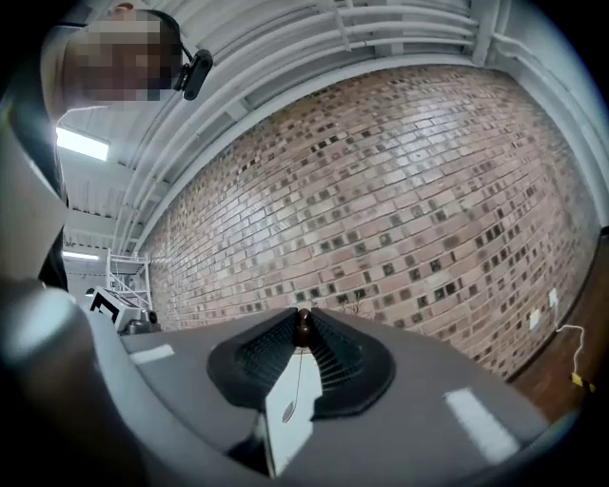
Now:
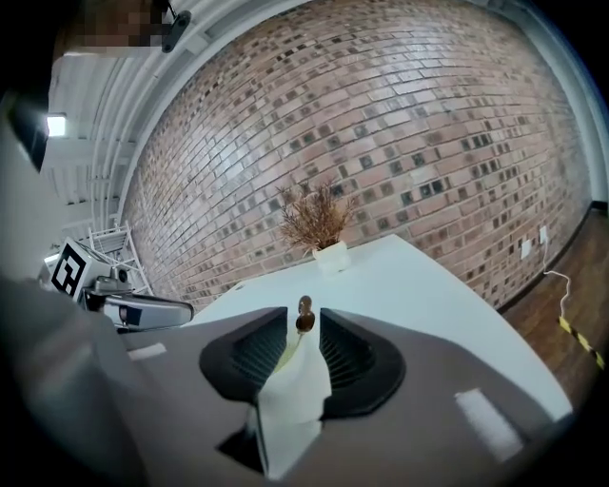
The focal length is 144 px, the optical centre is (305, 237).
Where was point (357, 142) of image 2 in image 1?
[380, 248]
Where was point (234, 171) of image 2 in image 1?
[265, 257]
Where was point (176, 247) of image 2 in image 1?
[194, 303]
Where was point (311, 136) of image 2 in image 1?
[341, 241]
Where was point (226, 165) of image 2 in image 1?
[258, 248]
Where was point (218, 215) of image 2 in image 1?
[244, 291]
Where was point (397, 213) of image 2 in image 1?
[412, 315]
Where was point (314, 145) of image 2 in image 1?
[343, 249]
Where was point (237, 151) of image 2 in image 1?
[270, 237]
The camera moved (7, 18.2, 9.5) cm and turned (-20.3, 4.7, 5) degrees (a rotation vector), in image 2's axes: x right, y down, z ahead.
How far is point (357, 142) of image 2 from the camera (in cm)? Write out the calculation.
Same point in image 1: (380, 248)
Lens distortion: too large to triangulate
Depth ~ 46.1 cm
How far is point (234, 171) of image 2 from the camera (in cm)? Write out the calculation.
Same point in image 1: (265, 257)
Lens distortion: too large to triangulate
Depth ~ 62.1 cm
